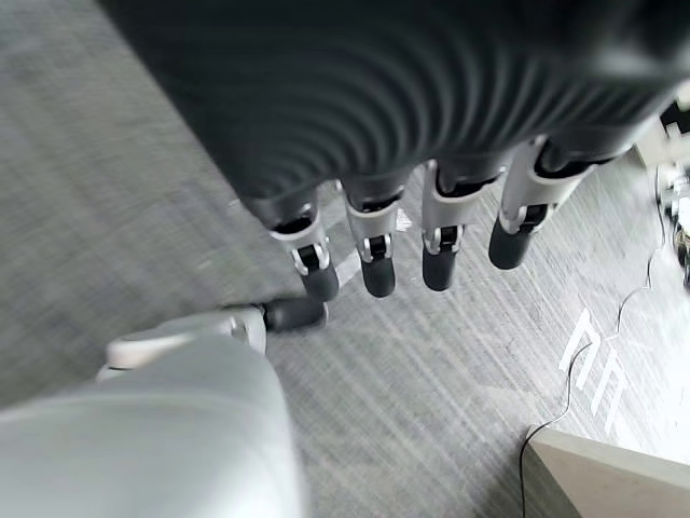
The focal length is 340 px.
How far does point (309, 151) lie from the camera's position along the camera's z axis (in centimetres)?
7.0

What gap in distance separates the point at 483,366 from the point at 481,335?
9.4cm

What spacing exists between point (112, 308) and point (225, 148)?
624 millimetres

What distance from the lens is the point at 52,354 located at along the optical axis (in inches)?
20.98

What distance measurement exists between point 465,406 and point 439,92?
1.00 meters

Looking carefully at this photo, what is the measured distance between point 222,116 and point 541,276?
128.7cm

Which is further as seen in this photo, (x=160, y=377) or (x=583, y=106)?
(x=160, y=377)

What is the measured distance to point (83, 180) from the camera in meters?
0.53

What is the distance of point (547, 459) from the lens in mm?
985

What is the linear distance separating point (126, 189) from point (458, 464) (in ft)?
3.28

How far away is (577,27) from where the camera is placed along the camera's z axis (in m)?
0.05

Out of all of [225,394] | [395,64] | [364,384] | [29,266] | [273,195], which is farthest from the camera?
[364,384]

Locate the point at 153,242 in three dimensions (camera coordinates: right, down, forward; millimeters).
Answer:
(-340, -62, 579)

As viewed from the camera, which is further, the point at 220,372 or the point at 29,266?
the point at 29,266

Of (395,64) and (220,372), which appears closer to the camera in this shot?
(395,64)

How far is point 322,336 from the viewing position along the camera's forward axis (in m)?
0.67

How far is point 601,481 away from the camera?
84.5cm

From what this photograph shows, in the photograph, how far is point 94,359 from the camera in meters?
0.56

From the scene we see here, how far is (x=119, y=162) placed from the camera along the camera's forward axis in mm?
547

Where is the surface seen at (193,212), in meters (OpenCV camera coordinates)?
(-0.283, -0.118, 0.602)

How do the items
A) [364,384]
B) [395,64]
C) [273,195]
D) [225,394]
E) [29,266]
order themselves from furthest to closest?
[364,384] > [29,266] > [225,394] > [273,195] > [395,64]

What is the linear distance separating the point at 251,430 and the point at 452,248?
0.513 ft

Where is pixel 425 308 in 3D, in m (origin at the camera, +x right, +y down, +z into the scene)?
(0.180, 0.073, 0.833)
